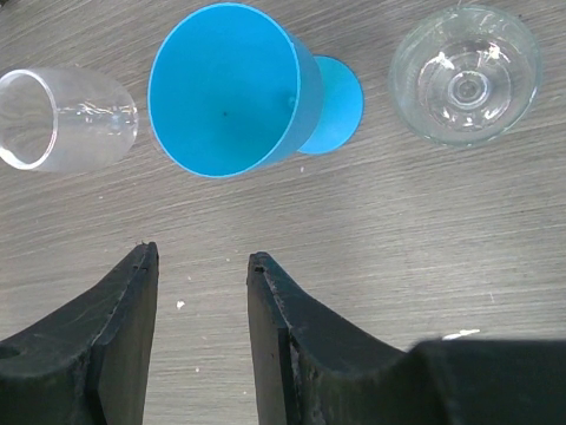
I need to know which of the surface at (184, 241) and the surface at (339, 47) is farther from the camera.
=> the surface at (184, 241)
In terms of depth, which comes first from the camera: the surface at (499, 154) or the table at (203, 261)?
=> the surface at (499, 154)
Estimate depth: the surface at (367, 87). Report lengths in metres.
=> 0.383 m
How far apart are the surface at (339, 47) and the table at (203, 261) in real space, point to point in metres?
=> 0.211 m
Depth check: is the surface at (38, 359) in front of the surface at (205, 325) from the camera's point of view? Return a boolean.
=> true
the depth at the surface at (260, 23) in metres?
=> 0.247 m
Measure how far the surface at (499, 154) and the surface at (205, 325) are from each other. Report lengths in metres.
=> 0.274 m
